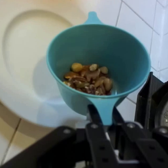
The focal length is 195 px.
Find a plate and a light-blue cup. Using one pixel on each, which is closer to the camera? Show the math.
Plate: at (24, 39), depth ~ 28.1 cm
Light-blue cup: at (106, 45), depth ~ 21.5 cm
Comparison: 21.5 < 28.1
Answer: light-blue cup
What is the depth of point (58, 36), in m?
0.192
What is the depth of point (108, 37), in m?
0.208
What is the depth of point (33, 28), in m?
0.294
